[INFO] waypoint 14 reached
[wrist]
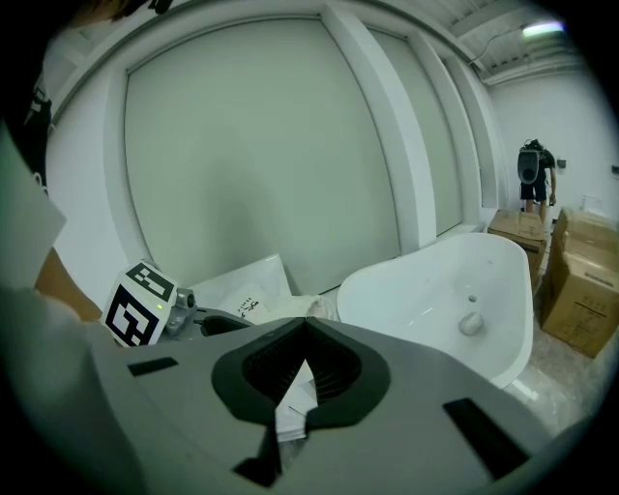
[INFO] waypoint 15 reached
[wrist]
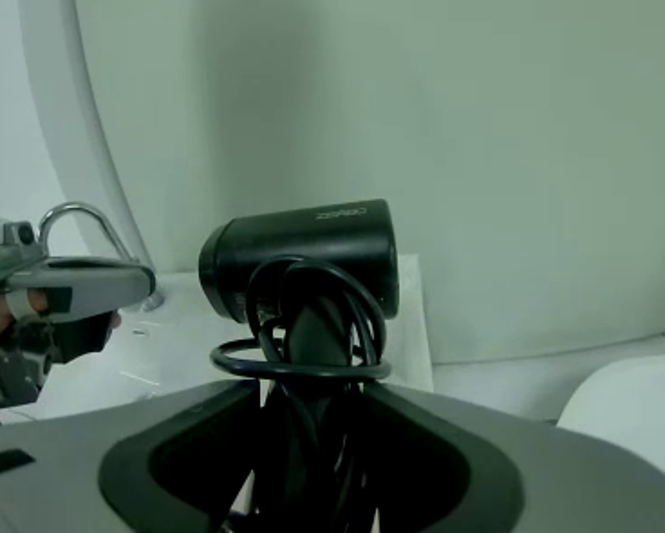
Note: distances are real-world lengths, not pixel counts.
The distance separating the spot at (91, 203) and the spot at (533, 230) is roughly 105.6 centimeters.
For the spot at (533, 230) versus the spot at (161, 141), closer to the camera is the spot at (533, 230).
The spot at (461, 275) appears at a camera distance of 54.0 centimeters.
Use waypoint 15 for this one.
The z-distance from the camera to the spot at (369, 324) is 11.5 centimeters.
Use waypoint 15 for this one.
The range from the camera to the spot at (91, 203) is 57.6 centimeters.
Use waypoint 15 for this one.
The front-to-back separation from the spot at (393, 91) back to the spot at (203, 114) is 8.2 centimeters.
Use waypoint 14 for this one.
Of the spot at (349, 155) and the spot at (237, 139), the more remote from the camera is the spot at (349, 155).
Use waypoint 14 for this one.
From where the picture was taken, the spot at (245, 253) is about 73.9 centimeters away.
